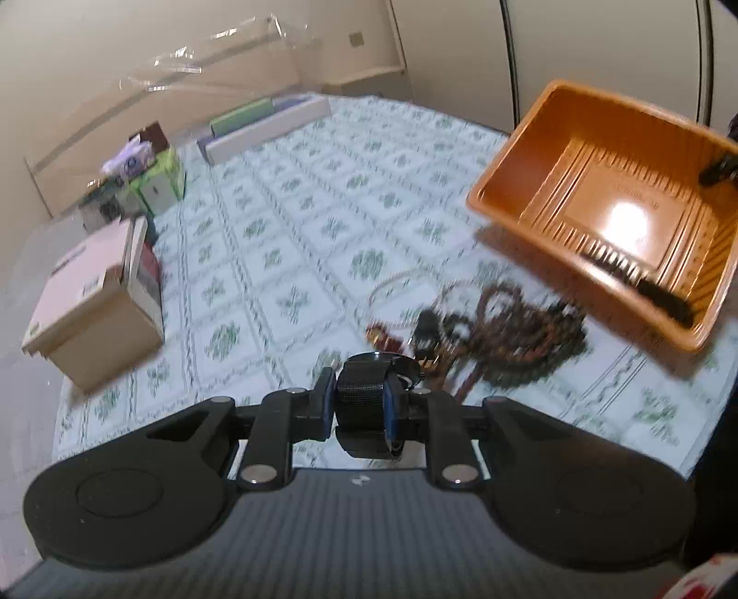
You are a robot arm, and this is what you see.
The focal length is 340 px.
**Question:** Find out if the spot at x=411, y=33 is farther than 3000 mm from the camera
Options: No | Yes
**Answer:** No

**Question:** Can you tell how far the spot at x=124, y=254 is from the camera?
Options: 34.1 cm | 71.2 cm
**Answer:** 34.1 cm

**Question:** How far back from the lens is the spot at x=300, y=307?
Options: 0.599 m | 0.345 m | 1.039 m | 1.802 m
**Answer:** 0.345 m

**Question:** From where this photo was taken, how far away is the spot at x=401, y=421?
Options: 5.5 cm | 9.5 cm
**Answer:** 9.5 cm

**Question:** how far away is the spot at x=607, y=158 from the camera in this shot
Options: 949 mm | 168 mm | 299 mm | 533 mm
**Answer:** 299 mm

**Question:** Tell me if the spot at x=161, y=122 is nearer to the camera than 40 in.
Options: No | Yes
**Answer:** No

